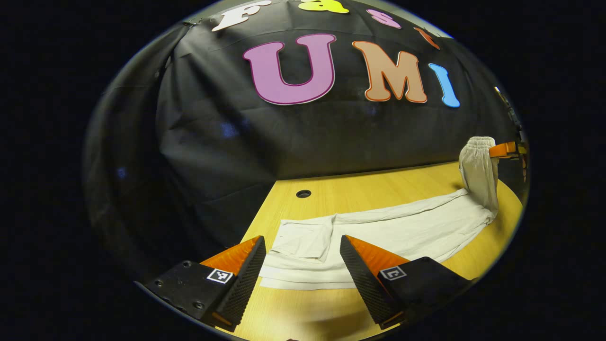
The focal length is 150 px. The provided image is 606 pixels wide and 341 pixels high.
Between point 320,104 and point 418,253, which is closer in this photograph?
point 418,253

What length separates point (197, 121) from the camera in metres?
0.445

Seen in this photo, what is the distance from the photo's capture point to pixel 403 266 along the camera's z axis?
0.062m

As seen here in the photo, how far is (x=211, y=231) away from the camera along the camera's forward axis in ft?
2.060

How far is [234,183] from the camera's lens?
0.582 metres

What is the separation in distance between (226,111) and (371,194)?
59.3cm

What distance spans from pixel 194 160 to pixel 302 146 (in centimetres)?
44.2

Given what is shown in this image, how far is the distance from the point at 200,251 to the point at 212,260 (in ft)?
2.511

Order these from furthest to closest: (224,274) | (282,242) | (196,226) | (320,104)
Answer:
(196,226) > (320,104) > (282,242) > (224,274)

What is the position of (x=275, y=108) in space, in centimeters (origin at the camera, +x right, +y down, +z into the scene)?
(-9.0, -25.1, 46.3)

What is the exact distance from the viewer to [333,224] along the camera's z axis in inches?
13.33

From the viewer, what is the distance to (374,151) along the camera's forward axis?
0.535 m

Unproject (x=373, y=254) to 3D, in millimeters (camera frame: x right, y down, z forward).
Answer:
(55, 71, 94)

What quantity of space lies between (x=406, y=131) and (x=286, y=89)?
0.489m

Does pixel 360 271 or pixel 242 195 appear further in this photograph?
pixel 242 195

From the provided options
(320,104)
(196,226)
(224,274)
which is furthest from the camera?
(196,226)

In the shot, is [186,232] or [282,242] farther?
[186,232]

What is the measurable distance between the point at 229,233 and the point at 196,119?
629mm

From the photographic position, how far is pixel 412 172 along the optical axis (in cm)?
52.8

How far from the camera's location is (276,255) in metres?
0.263

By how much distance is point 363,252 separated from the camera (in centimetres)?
9.9

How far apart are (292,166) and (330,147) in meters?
0.168

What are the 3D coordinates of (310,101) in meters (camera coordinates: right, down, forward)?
(0.027, -0.273, 0.445)
